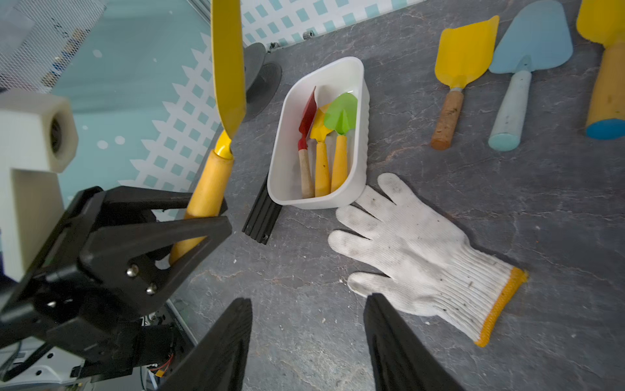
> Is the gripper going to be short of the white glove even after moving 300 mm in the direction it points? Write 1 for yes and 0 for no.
0
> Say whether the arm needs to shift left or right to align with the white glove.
Right
